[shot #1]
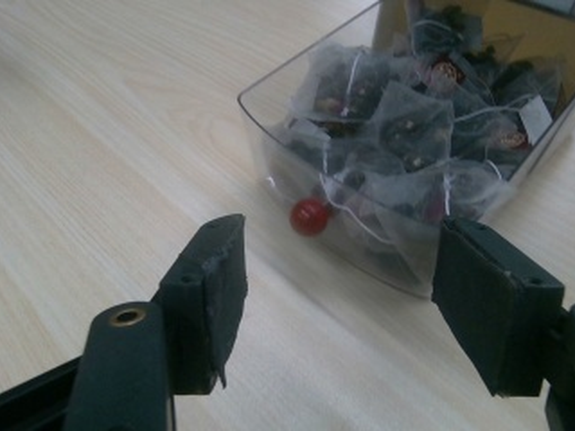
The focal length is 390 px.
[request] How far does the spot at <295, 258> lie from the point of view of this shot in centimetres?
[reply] 19.8 centimetres.
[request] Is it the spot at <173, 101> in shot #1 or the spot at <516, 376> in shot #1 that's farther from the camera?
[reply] The spot at <173, 101> in shot #1.
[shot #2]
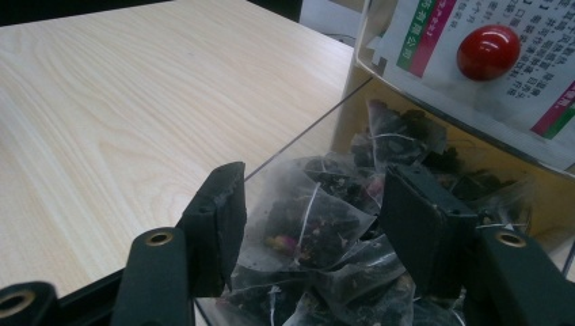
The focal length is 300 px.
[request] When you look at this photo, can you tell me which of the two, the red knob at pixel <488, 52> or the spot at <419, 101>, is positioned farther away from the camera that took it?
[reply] The spot at <419, 101>.
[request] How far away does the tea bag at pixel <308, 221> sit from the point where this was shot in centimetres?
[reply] 12.7 centimetres.
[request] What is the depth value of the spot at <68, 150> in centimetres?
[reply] 23.1 centimetres.
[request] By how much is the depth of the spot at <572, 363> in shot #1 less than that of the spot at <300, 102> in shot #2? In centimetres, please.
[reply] 25.2 centimetres.
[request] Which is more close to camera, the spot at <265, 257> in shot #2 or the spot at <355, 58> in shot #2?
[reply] The spot at <265, 257> in shot #2.
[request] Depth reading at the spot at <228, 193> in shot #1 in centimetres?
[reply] 22.8 centimetres.
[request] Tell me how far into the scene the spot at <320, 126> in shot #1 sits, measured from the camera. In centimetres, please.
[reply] 20.2 centimetres.
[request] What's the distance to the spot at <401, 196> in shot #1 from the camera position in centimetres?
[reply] 15.3 centimetres.
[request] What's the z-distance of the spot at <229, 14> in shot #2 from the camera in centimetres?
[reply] 46.8 centimetres.
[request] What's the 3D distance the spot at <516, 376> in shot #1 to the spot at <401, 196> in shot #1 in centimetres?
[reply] 9.0 centimetres.
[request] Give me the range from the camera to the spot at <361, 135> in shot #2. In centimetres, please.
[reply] 17.0 centimetres.
